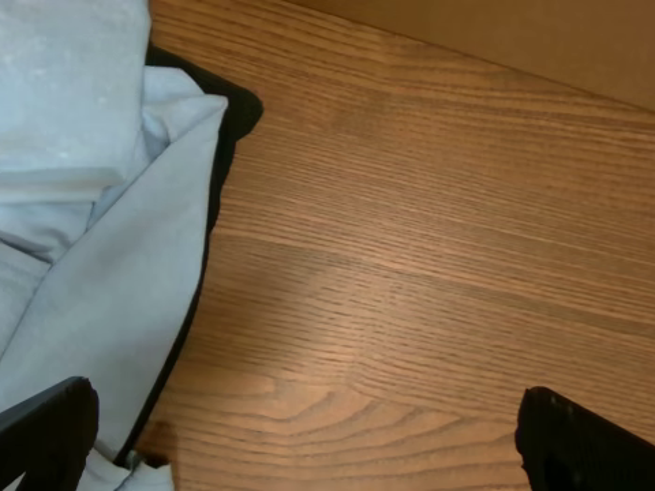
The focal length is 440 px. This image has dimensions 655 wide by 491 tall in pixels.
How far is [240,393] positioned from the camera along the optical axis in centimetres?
28.5

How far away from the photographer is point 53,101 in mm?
253

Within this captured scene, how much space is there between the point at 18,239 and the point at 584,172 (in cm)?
38.5

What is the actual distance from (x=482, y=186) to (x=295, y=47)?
166 millimetres

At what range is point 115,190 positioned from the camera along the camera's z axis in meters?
0.259

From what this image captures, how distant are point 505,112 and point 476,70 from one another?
3.8 cm

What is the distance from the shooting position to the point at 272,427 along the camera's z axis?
0.940ft

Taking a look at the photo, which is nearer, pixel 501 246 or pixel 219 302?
pixel 219 302

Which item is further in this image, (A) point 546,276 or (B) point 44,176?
(A) point 546,276

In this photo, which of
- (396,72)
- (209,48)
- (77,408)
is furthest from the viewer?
(396,72)

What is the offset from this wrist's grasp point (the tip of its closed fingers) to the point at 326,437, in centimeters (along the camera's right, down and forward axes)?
(0.4, 9.3, 19.7)

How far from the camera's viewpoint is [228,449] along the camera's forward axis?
0.281 m

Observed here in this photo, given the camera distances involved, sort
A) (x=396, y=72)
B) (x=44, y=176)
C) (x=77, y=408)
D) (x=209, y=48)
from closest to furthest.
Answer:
(x=77, y=408)
(x=44, y=176)
(x=209, y=48)
(x=396, y=72)

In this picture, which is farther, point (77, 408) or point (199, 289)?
point (199, 289)

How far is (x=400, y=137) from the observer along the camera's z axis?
0.317m

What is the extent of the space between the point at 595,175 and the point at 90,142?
353 millimetres

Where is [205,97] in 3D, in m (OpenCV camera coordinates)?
(-0.074, -0.090, 0.266)

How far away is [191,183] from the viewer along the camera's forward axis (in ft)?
0.858

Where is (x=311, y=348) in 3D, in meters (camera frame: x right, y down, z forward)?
(-0.011, 0.069, 0.295)

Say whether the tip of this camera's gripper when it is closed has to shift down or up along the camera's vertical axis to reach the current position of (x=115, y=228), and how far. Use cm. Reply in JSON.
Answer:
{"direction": "up", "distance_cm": 4.4}

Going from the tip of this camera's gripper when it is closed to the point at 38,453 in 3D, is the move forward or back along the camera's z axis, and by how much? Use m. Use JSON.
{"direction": "back", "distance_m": 0.021}

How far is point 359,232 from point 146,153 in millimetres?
146

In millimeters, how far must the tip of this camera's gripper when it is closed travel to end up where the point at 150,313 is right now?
192

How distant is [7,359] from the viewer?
23.6 centimetres

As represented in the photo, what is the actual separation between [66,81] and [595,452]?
11.83 inches

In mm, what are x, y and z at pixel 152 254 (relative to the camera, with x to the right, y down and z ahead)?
(-104, 5, 258)

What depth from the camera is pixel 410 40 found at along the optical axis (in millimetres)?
323
